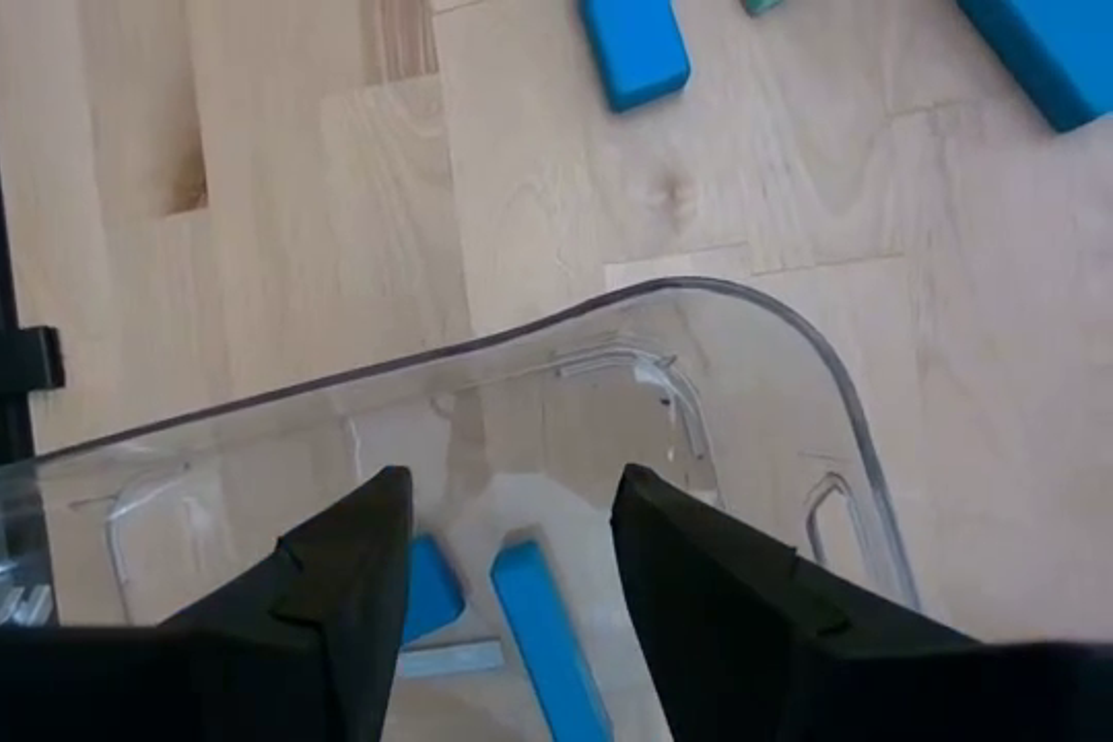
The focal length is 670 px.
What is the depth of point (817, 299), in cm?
21.5
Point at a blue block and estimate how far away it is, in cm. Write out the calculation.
Position in the image: (532, 606)
Edges: (524, 657), (573, 637)
Apparent size = sqrt((573 - 524)^2 + (657 - 637)^2) = 53 px
Real size: about 1.7 cm
Depth = focal length * real size / apparent size = 670 * 1.7 / 53 = 21.5 cm
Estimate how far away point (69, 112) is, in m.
0.265
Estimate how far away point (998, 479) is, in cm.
20.6
